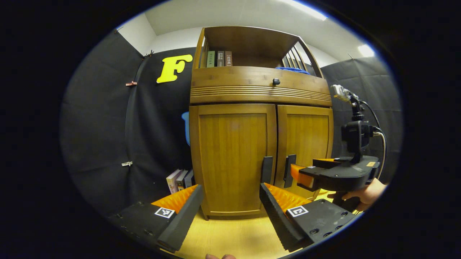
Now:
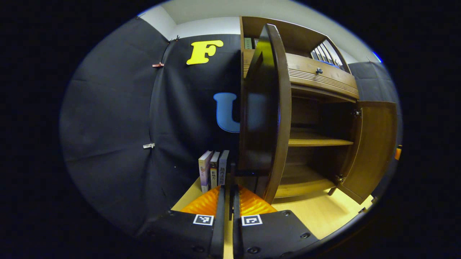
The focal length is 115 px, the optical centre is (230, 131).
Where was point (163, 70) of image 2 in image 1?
[136, 89]
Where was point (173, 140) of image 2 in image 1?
[148, 158]
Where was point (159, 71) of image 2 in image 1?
[132, 90]
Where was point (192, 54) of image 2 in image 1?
[162, 71]
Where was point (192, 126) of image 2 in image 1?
[163, 144]
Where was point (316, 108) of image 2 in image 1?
hidden
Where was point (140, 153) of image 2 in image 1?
[120, 170]
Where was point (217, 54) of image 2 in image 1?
[185, 70]
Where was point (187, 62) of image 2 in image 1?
[157, 81]
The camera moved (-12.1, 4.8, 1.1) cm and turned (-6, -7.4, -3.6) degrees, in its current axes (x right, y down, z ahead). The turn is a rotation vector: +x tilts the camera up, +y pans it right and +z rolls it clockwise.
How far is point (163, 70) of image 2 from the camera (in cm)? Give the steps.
In image 1: (136, 89)
Lens distortion: too large to triangulate
Estimated depth ≈ 71.1 cm
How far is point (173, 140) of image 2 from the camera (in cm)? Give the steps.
In image 1: (148, 158)
Lens distortion: too large to triangulate
Estimated depth ≈ 82.0 cm
